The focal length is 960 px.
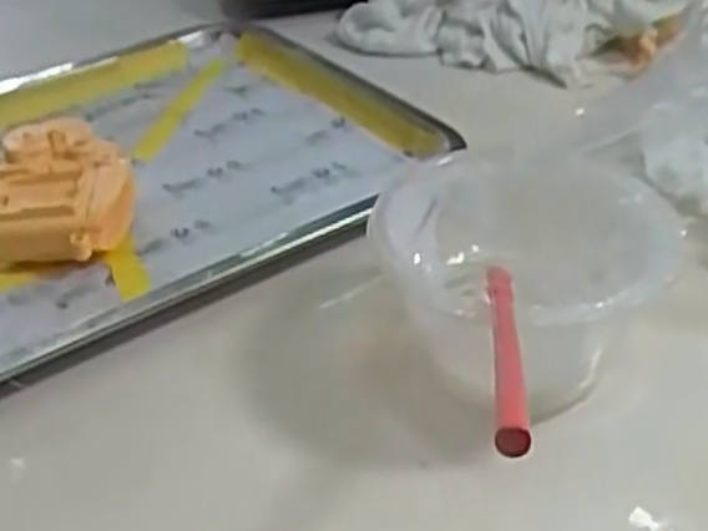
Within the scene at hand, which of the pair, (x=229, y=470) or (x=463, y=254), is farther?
(x=463, y=254)

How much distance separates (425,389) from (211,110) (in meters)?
0.27

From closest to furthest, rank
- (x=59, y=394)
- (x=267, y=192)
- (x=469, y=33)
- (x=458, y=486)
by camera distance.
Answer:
(x=458, y=486) → (x=59, y=394) → (x=267, y=192) → (x=469, y=33)

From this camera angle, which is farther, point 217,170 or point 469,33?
point 469,33

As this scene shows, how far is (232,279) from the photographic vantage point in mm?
429

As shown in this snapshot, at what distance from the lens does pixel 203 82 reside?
0.61 meters

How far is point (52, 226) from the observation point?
441 mm

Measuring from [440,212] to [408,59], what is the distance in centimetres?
25.9

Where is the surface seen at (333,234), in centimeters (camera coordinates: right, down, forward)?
(-1.0, -1.4, 45.0)

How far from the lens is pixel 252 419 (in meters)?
0.39

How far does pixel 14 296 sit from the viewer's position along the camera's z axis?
1.430 feet

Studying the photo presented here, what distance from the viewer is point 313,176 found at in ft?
1.67

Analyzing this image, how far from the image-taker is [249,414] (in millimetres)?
391

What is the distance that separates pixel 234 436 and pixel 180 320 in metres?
0.07

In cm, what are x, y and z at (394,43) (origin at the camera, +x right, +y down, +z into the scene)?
(2.6, -14.4, 62.4)

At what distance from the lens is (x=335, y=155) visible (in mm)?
520

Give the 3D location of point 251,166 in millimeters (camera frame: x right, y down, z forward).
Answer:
(-56, -54, 525)

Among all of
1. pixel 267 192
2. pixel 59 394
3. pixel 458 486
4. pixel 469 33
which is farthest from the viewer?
pixel 469 33

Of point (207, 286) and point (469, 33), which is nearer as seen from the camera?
point (207, 286)

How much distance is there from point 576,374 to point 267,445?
0.12 meters

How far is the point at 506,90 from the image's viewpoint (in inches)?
25.02

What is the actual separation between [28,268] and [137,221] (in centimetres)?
6.0

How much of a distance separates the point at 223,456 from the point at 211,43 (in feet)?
1.22
